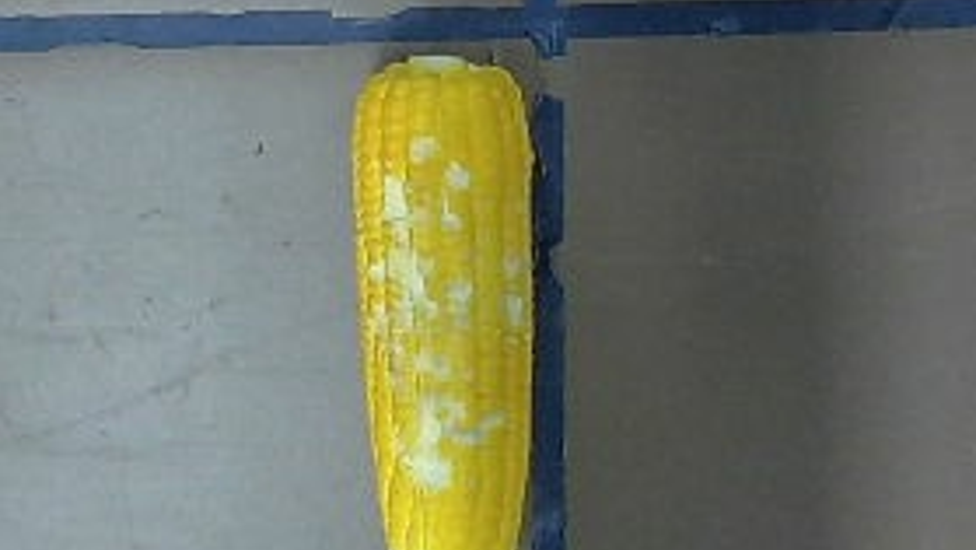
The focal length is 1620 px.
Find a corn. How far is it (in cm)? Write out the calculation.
Pixel: (442, 145)
Endpoints: (365, 366), (529, 362)
Apparent size = sqrt((529 - 365)**2 + (366 - 362)**2) = 164 px
True size ~ 4.6 cm
Depth = focal length * true size / apparent size = 1620 * 4.6 / 164 = 45.4 cm
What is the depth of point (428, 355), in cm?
44.1
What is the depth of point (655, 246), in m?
0.486
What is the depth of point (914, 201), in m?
0.482
